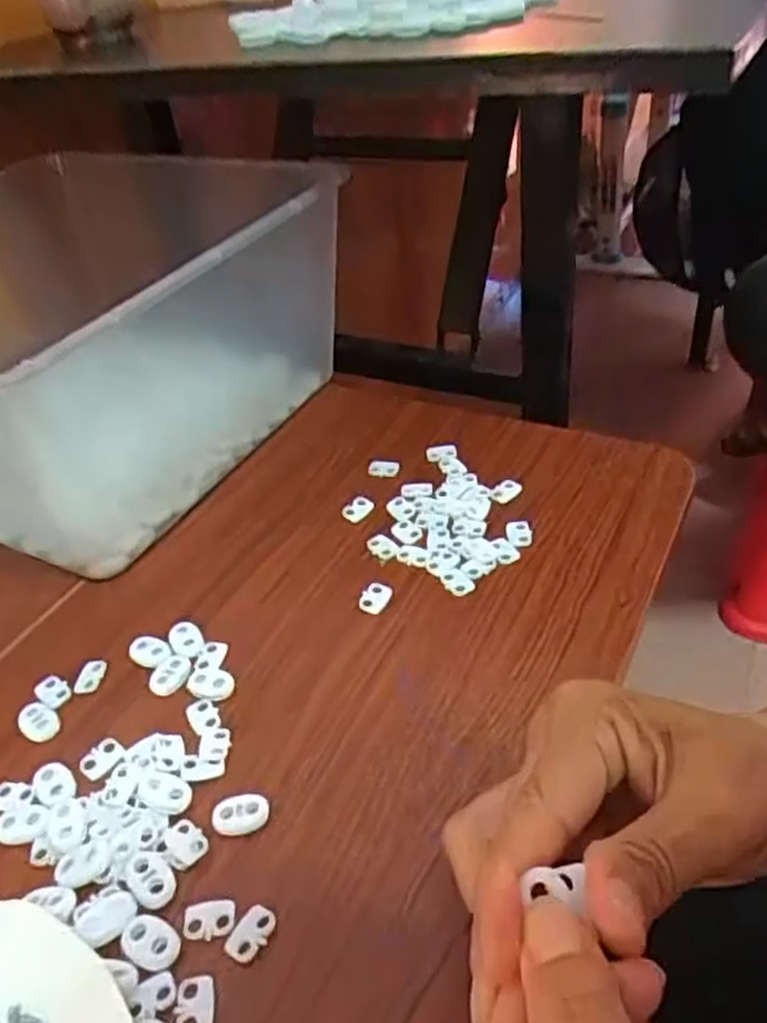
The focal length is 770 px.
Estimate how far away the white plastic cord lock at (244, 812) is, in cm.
31.2
